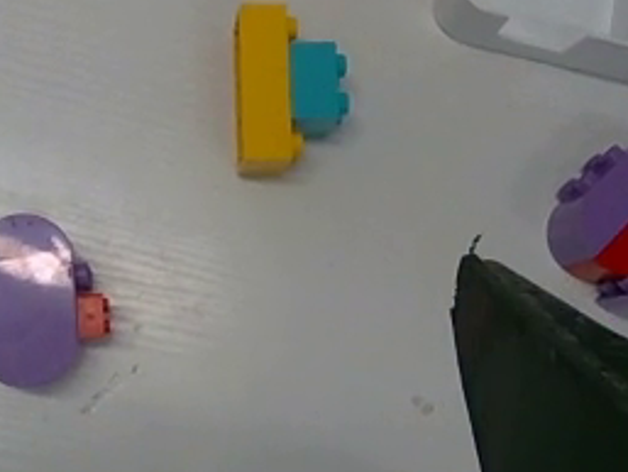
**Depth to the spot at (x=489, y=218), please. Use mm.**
409 mm

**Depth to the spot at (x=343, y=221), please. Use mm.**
400 mm

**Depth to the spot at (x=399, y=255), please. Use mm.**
401 mm

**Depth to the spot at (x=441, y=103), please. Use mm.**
413 mm

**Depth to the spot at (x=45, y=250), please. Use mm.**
349 mm

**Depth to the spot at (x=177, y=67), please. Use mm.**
397 mm

